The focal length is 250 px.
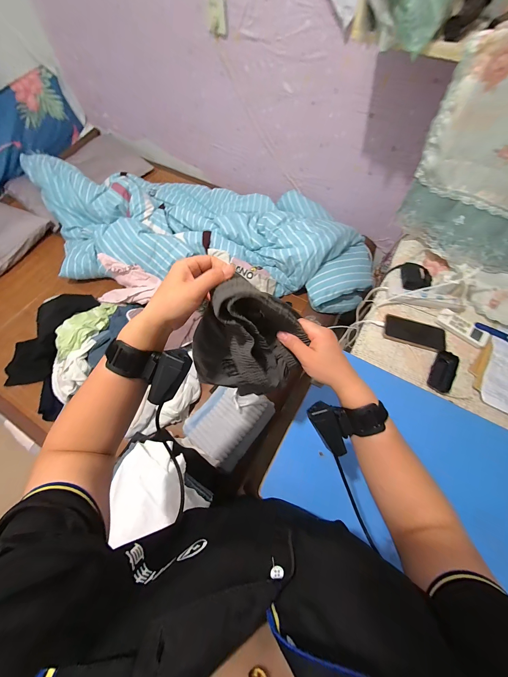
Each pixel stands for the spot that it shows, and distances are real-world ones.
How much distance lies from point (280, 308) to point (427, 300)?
609 mm

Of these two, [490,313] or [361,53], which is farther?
[361,53]

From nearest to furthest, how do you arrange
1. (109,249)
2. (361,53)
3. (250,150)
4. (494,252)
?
(494,252) → (361,53) → (109,249) → (250,150)

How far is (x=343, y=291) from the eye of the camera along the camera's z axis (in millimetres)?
1042

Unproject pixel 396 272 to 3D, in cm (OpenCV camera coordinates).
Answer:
(44.6, -20.7, 78.6)

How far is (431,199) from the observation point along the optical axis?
716mm

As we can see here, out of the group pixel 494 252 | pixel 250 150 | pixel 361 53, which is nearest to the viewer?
pixel 494 252

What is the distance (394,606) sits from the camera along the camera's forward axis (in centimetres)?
18.0

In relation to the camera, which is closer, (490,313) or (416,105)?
(490,313)

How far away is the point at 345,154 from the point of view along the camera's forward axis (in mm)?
1063

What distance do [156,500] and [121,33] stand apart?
1.97 m

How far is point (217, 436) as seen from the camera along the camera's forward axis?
811 mm

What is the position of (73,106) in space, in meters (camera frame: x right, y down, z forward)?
(-1.117, -1.433, 1.554)

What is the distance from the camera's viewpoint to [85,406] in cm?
29.5

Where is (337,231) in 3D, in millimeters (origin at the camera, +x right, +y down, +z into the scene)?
(342, -436, 1026)

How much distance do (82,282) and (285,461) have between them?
1289mm

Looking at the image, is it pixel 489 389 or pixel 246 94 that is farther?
pixel 246 94

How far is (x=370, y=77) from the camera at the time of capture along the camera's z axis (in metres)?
0.83

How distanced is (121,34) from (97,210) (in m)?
0.82

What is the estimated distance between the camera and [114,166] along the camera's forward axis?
165.2cm

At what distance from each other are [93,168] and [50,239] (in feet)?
2.02

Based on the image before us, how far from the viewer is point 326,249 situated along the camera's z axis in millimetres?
1005

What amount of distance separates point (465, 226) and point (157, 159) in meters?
1.71
